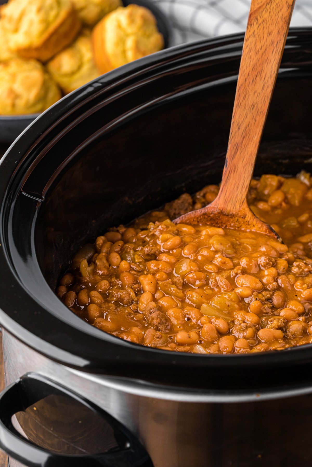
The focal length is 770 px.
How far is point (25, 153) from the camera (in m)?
0.490
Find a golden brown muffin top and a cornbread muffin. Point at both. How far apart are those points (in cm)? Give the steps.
Golden brown muffin top: at (74, 64), depth ≈ 74.0 cm
Cornbread muffin: at (125, 37), depth ≈ 72.5 cm
Gap in the image plane ≈ 5.4 cm
Depth gap = 74.0 - 72.5 = 1.5 cm
Distance = √(gap in the image plane² + depth gap²) = √(5.4² + 1.5²) = 5.6 cm
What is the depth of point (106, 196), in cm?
56.6
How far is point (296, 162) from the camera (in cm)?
63.0
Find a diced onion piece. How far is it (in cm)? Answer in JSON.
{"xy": [213, 312], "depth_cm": 50.8}
